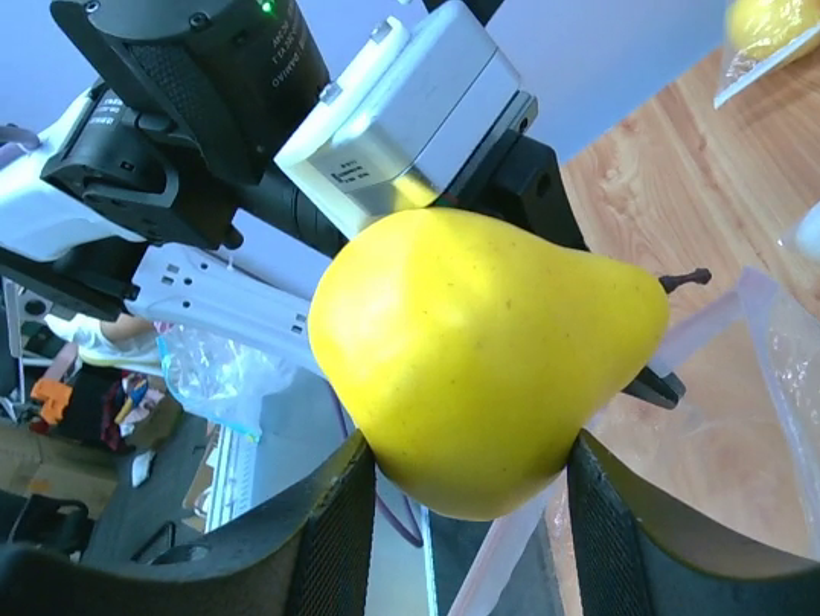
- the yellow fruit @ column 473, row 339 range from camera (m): 0.111
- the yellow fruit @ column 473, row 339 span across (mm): 62
